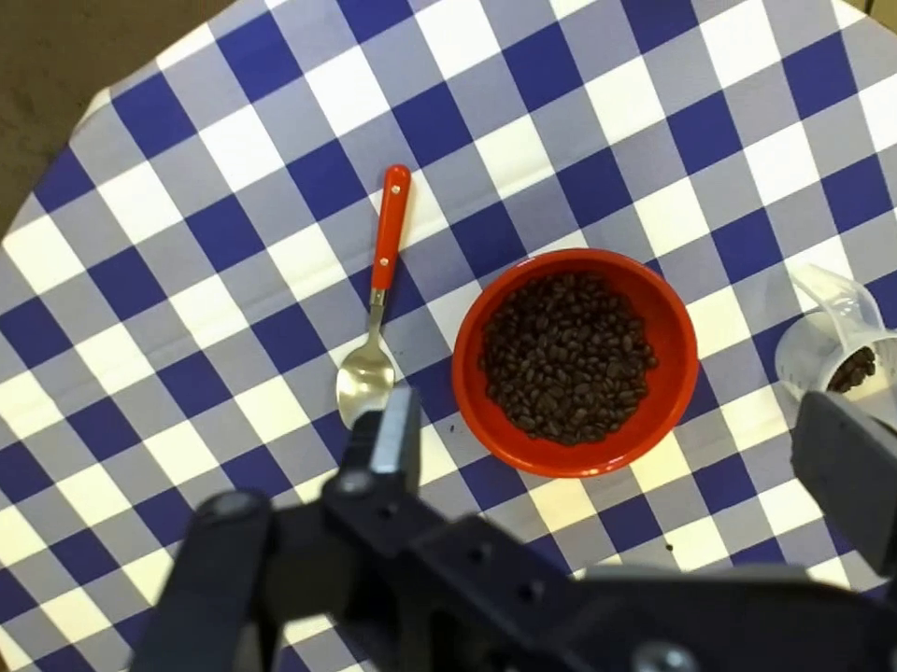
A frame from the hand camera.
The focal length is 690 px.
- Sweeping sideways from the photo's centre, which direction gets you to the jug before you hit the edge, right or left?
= right
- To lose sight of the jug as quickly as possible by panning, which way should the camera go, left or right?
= left
